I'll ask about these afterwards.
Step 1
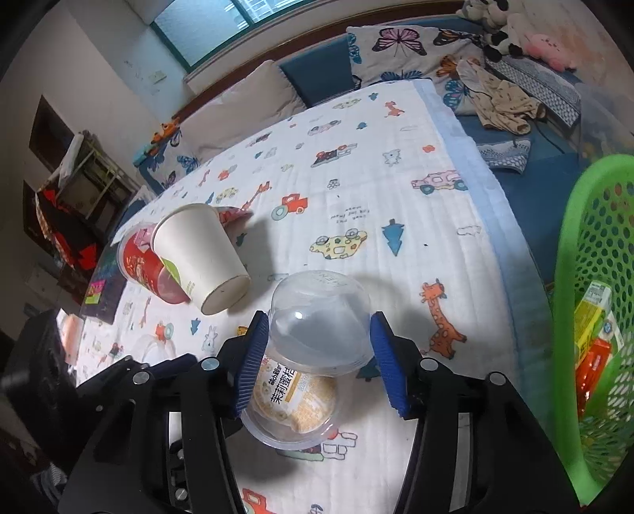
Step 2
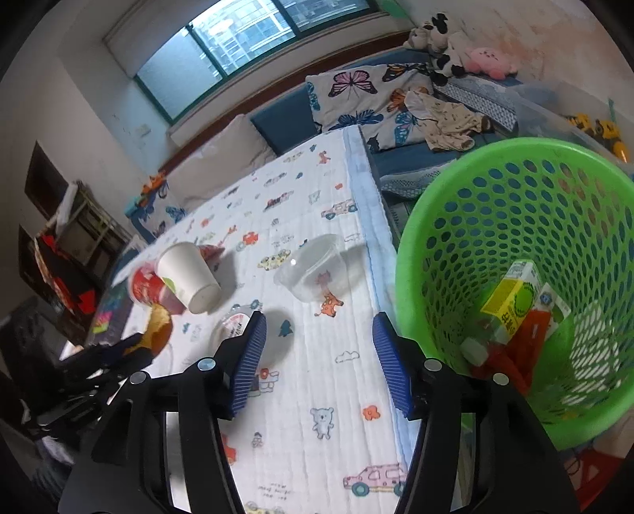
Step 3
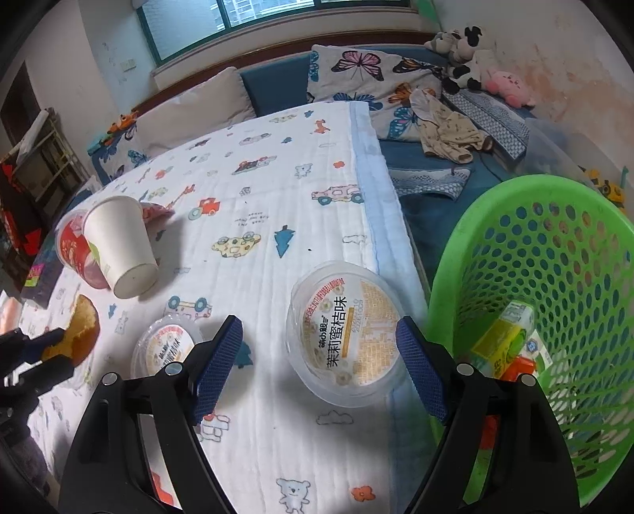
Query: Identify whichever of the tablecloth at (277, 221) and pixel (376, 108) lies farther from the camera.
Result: Pixel (376, 108).
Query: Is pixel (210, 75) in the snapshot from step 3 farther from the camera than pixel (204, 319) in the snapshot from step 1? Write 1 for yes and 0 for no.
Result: 1
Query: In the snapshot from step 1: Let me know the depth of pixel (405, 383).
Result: Approx. 6.9 cm.
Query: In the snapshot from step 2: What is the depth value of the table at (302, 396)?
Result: Approx. 17.7 cm.
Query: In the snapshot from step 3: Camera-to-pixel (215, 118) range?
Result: Approx. 88.4 cm.
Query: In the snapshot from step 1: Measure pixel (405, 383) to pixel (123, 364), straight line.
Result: Approx. 22.1 cm.
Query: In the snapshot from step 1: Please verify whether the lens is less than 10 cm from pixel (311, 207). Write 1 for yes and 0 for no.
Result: 0
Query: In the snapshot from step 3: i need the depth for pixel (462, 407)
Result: Approx. 5.1 cm.
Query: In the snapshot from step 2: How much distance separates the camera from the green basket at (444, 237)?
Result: Approx. 22.0 cm.
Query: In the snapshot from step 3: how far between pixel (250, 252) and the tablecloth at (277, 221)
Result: Approx. 3.9 cm.
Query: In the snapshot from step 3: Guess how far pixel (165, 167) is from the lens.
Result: Approx. 37.8 cm.
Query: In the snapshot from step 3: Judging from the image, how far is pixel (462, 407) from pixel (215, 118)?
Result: Approx. 116.4 cm.
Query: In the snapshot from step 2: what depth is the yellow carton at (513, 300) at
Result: Approx. 22.4 cm.
